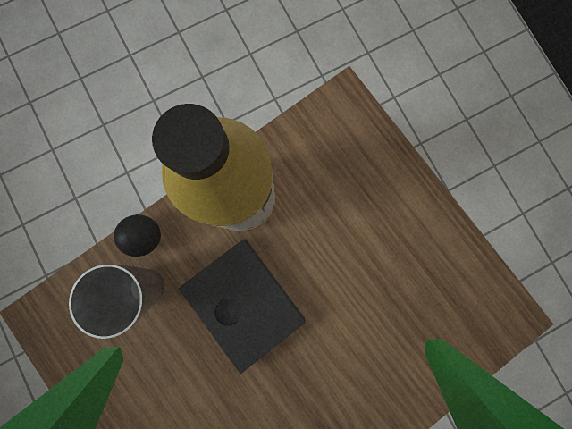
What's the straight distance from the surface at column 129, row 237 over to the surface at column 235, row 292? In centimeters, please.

10.7

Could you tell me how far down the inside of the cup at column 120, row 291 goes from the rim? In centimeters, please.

6.8

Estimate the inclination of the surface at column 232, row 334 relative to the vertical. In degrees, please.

90

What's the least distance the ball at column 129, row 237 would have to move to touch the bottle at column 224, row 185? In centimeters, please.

5.1

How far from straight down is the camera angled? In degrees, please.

5

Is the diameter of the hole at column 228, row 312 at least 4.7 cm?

no

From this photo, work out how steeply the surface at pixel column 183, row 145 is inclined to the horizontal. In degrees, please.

0

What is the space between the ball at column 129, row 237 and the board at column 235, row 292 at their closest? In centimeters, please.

4.3

